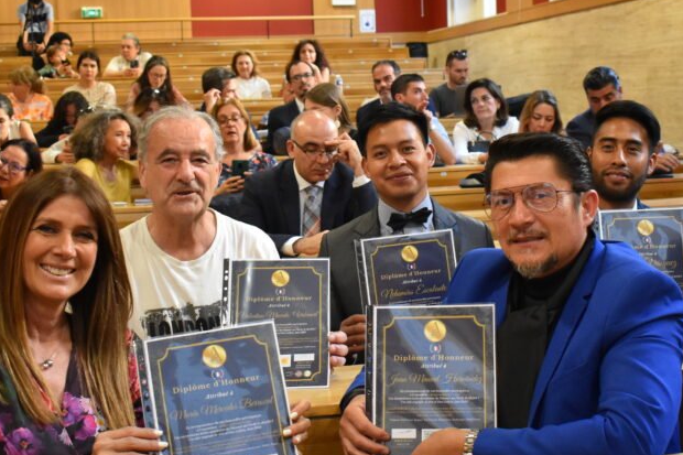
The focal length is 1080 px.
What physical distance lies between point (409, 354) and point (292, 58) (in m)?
7.70

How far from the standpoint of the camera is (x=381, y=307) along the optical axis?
2061 millimetres

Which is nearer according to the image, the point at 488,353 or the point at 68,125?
the point at 488,353

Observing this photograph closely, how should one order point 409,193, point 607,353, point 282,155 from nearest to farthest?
point 607,353
point 409,193
point 282,155

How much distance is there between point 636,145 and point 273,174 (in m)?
1.44

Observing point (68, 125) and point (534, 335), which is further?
point (68, 125)

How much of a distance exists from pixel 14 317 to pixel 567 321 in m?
1.06

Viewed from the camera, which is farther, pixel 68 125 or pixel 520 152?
pixel 68 125

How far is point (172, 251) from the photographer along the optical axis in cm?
298

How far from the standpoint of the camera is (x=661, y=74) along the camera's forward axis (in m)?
9.65

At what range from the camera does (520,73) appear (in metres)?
12.8

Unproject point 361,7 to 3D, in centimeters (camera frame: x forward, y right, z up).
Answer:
(1767, 34, 364)

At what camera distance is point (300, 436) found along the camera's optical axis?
6.35 ft

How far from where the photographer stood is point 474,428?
2034 mm

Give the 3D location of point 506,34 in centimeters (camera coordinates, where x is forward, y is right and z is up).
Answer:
(1328, 206, 241)

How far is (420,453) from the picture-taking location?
2.01 metres

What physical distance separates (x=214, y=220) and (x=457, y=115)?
7084 mm

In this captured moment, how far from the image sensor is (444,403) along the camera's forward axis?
2049 mm

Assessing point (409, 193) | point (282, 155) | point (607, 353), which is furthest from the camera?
point (282, 155)

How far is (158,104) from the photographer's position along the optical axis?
24.7 feet

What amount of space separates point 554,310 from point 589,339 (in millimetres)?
116

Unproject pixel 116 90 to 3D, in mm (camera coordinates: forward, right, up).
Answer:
(12477, -2581, 1571)

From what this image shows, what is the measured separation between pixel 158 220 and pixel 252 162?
269cm
